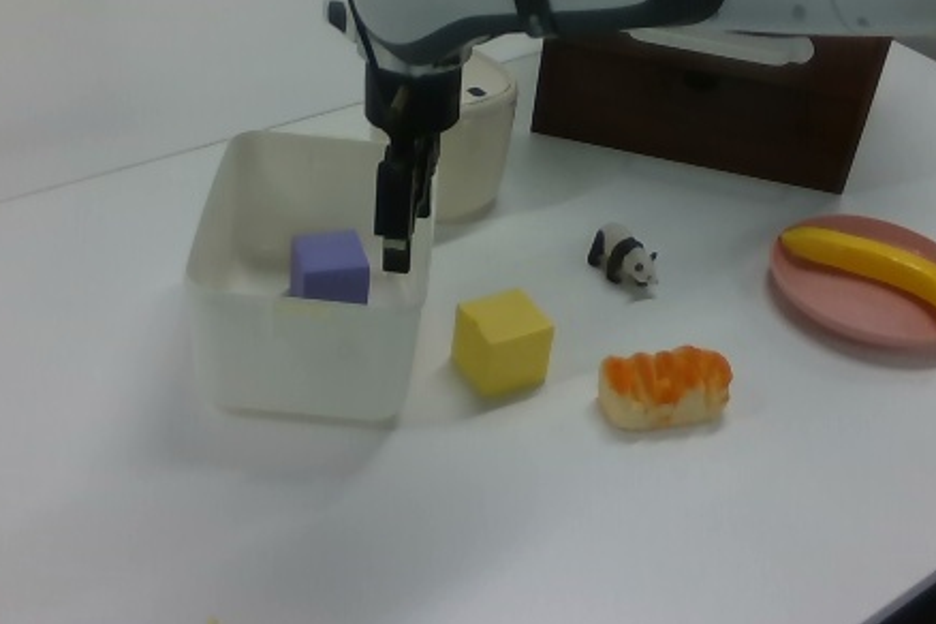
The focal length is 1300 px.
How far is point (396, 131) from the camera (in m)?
0.978
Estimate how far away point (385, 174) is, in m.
0.961
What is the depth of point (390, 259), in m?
1.010
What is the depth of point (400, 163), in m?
0.972
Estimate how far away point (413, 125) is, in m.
0.974
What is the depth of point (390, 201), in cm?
96.9
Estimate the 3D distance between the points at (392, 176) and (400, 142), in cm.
3.3
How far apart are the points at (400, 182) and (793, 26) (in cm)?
34.7
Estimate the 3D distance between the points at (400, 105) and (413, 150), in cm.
3.8
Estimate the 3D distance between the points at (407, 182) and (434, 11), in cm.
20.5
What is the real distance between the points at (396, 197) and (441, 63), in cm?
10.6
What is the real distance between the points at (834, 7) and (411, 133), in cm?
37.5
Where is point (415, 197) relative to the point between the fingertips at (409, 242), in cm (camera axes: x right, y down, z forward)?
0.7, -3.7, -6.7
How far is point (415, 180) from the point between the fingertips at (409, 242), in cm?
8.1
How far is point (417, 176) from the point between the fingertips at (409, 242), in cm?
8.4
